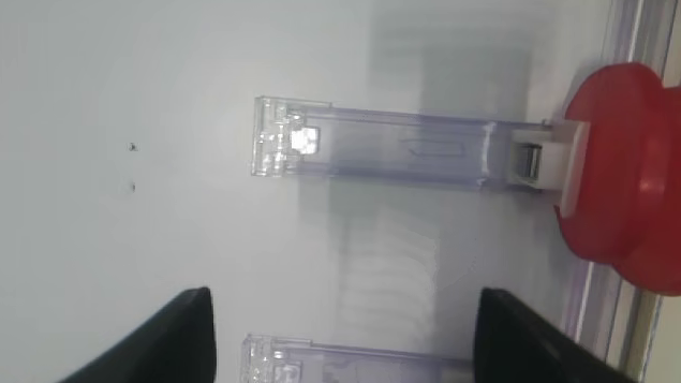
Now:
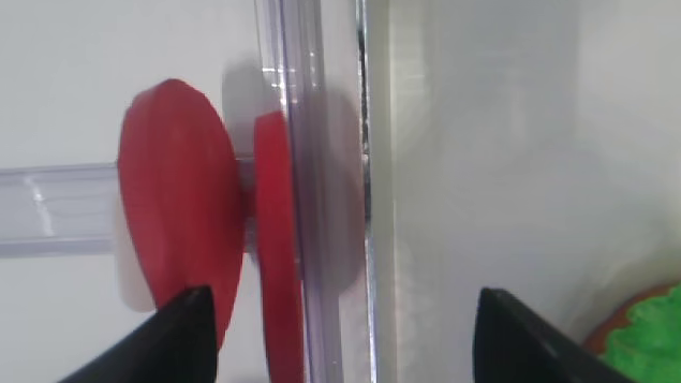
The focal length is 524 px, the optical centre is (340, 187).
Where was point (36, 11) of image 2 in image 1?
[448, 0]
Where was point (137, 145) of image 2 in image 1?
[629, 89]
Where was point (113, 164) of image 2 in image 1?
[470, 119]
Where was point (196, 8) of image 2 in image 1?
[565, 13]
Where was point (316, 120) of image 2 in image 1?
hidden
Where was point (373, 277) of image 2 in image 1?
hidden
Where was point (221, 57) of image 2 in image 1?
[574, 50]
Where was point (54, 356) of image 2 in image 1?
[378, 264]
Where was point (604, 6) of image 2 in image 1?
out of view
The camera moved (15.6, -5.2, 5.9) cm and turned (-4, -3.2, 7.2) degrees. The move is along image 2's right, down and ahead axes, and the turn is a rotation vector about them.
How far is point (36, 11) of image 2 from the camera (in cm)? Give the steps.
Match in image 1: (448, 0)
Lens distortion: small
Corrected for the turn = (448, 0) rotated by (4, 3.2, -7.2) degrees = (455, -59)
Shift in x = 455 − 36 = 419 px
Pixels from centre = 455 − 340 = 115 px
Depth = (focal length × move right − pixels from centre × move ahead) / shift = (524 × 15.6 − 115 × 5.9) / 419 = (8174.4 − 678.5) / 419 = 7495.9 / 419 = 17.9 cm
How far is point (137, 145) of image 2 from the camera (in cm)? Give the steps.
Match in image 1: (629, 89)
Lens distortion: small
Corrected for the turn = (629, 89) rotated by (4, 3.2, -7.2) degrees = (656, 7)
Shift in x = 656 − 137 = 519 px
Pixels from centre = 656 − 340 = 316 px
Depth = (focal length × move right − pixels from centre × move ahead) / shift = (524 × 15.6 − 316 × 5.9) / 519 = (8174.4 − 1864.4) / 519 = 6310 / 519 = 12.2 cm
